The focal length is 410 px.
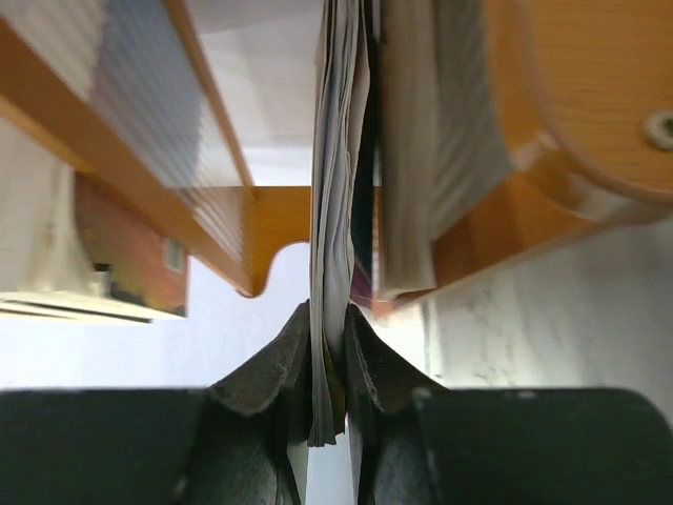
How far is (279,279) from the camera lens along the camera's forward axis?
0.897 meters

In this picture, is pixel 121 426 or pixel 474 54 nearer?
pixel 121 426

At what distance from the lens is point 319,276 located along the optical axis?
0.112 m

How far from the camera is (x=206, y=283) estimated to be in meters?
0.890

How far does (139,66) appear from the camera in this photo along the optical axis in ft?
0.633

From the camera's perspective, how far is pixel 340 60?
10.7 centimetres

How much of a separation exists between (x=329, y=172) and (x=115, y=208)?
11.3 cm

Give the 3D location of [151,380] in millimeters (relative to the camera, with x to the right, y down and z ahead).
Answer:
(-385, 267, 862)

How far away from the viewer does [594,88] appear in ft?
0.199

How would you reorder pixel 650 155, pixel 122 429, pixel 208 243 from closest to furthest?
pixel 122 429 < pixel 650 155 < pixel 208 243

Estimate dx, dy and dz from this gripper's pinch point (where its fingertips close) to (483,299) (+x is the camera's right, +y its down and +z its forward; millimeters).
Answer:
(66, -1, 28)

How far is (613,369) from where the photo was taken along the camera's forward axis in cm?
9.9

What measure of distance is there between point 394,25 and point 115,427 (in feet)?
0.597

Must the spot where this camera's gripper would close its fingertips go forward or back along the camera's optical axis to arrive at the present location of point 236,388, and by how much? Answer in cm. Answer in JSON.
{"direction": "back", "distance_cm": 7.6}

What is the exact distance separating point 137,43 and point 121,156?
6.4 centimetres

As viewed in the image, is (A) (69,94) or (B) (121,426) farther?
(A) (69,94)

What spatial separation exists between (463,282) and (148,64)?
184 mm

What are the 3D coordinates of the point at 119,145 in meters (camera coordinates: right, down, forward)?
(-0.087, -0.044, 0.165)

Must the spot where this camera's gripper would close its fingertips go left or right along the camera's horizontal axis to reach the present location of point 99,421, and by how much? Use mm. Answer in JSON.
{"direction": "left", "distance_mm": 17}

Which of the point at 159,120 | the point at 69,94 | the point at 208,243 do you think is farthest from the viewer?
the point at 208,243

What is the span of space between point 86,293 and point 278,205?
0.410 meters

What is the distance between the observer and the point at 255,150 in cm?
56.1

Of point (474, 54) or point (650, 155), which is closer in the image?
point (650, 155)

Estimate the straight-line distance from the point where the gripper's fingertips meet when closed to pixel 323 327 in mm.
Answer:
35

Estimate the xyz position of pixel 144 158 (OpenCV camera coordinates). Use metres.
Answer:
(-0.091, -0.046, 0.197)

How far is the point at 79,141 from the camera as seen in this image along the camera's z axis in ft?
0.447
